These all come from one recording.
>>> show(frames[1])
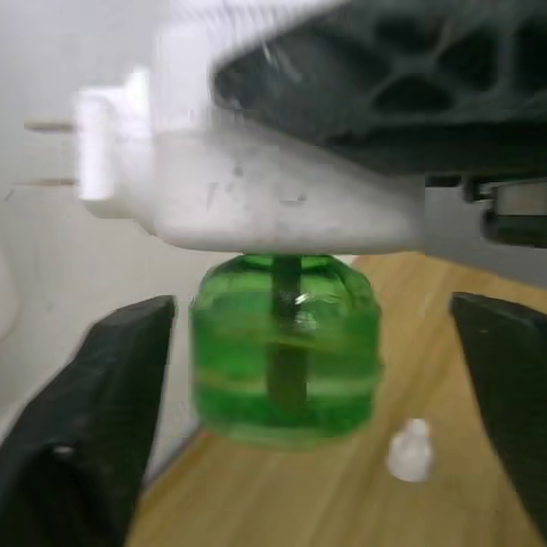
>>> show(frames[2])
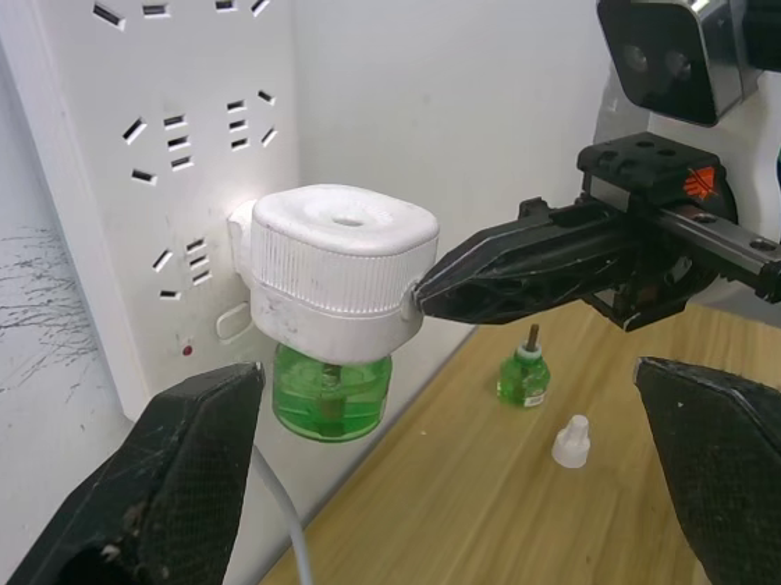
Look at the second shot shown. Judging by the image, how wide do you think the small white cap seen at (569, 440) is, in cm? About 2.7cm.
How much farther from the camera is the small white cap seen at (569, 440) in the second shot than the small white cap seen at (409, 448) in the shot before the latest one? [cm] 12.1cm.
